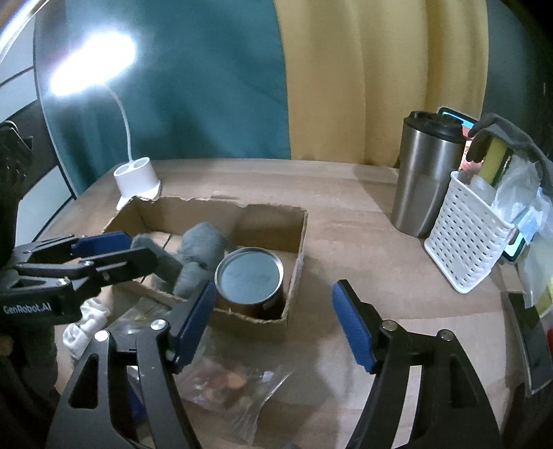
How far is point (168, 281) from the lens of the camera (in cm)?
19.4

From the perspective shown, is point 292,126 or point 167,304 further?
point 292,126

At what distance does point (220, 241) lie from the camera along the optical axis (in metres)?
0.239

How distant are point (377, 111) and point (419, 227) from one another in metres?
0.239

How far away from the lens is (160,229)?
0.958ft

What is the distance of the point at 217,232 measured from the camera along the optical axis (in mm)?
244

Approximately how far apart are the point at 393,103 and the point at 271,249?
365 mm

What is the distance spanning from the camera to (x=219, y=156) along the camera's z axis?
49.5cm

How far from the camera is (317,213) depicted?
31.5 cm

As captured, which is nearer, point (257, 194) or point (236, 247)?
point (236, 247)

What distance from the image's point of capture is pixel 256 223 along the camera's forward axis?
0.238 metres

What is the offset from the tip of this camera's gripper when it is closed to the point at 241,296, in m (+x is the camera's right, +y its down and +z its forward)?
(-0.026, 0.015, 0.021)

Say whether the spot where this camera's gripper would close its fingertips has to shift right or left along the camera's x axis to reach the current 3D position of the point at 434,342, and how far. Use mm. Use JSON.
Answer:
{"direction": "right", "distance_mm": 65}

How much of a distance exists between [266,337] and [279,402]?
0.064 metres

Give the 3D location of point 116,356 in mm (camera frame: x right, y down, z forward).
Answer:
(-62, 51, 54)

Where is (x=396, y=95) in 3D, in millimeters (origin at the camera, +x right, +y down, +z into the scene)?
(241, -256, 308)

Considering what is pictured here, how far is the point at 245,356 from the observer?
0.170 meters

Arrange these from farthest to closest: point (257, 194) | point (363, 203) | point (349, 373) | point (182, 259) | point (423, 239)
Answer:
point (257, 194)
point (363, 203)
point (423, 239)
point (182, 259)
point (349, 373)

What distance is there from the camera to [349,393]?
13.4 centimetres

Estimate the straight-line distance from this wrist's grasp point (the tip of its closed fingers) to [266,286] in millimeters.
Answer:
28

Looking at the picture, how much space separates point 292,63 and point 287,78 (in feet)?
0.109

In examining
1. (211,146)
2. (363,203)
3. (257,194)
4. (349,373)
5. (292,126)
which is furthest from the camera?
(211,146)

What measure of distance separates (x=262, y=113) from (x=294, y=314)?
376 millimetres

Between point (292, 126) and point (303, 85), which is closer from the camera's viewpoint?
point (303, 85)

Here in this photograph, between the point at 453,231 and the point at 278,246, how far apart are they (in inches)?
8.38

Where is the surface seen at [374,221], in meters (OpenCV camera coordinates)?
(0.149, -0.007, 0.292)

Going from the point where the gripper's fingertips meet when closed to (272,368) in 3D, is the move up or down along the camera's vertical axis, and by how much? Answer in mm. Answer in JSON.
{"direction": "down", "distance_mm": 91}
